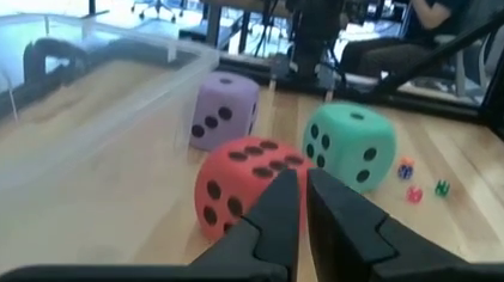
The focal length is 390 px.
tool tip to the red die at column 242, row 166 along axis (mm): 177
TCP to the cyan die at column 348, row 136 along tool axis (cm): 28.5
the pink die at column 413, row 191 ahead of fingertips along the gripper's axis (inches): 11.8
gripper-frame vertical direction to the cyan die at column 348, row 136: down
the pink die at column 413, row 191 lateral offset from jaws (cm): 15.6 right
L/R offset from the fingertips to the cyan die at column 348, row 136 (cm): 7.2 right
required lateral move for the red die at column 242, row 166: left
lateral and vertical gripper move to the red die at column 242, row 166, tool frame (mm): 33 left, then 84 down
